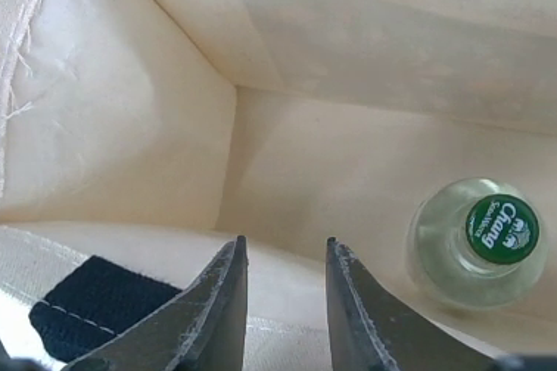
Jaw opening for the bottle cap seen at (500, 220)?
A. 5 millimeters B. 15 millimeters C. 9 millimeters D. 27 millimeters

D. 27 millimeters

Estimate the camera's range to the bottle cap seen at (500, 220).
A. 220 millimeters B. 361 millimeters

A. 220 millimeters

